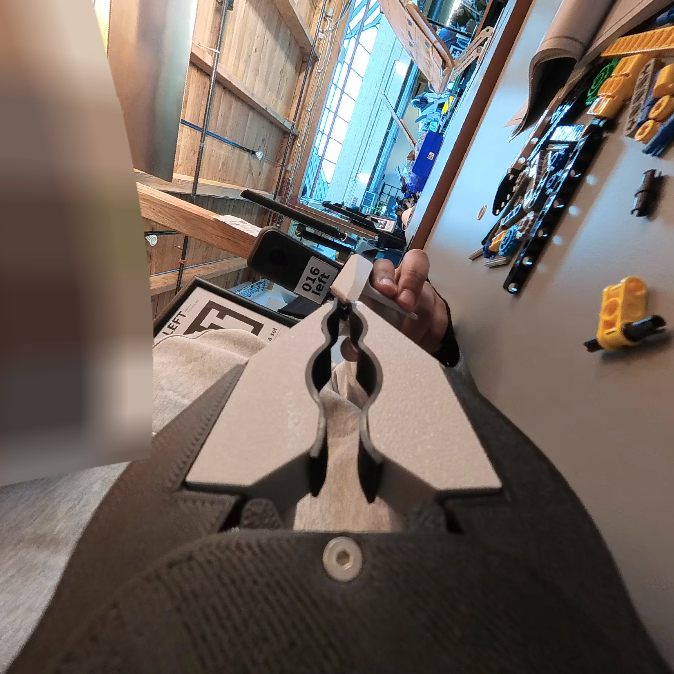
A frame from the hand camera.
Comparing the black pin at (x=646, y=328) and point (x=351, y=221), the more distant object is point (x=351, y=221).
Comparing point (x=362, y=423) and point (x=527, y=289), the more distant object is point (x=527, y=289).
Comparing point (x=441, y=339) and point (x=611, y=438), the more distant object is point (x=441, y=339).
